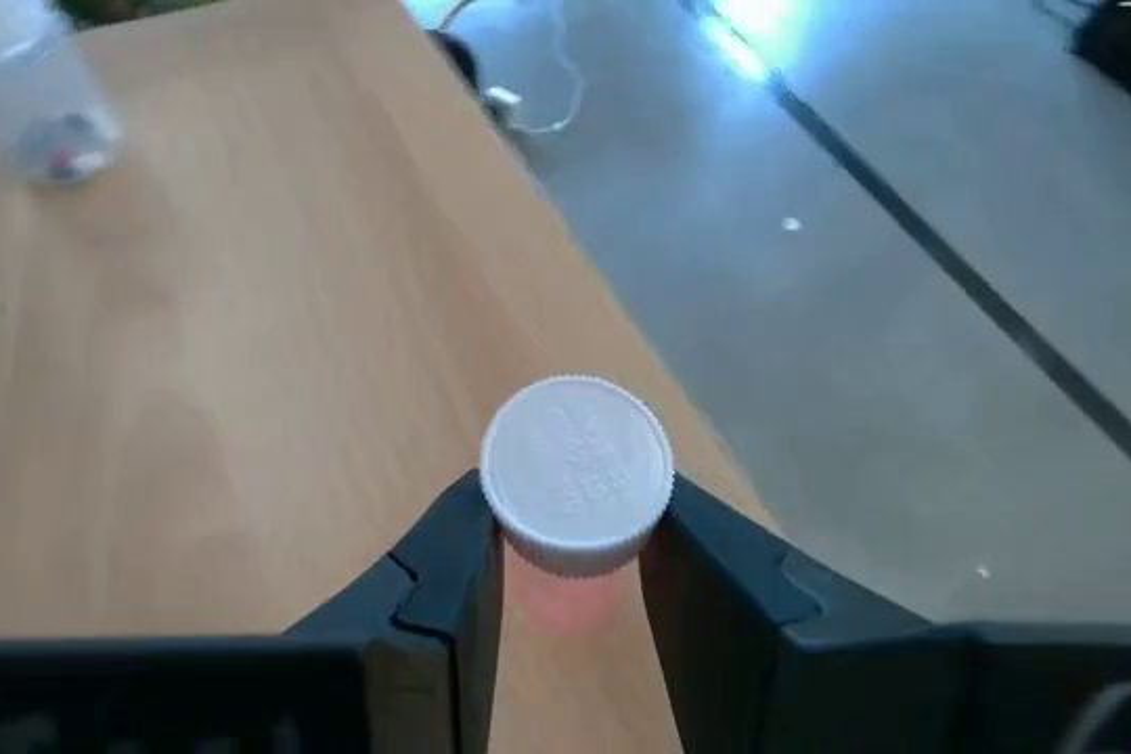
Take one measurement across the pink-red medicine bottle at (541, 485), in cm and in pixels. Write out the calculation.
Physical span ≈ 2.4 cm
Edge pixels: (482, 454), (645, 539)
Span in the image = √((645 - 482)² + (539 - 454)²) = 184 px
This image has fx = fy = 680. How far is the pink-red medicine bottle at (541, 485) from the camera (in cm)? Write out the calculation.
Distance = focal length · physical span / span in the image = 680 · 2.4 / 184 = 8.9 cm
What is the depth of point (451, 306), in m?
0.199
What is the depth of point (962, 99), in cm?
190.1
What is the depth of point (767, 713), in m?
0.061
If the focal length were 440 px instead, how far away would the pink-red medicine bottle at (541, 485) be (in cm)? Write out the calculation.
Distance = focal length · physical span / span in the image = 440 · 2.4 / 184 = 5.7 cm
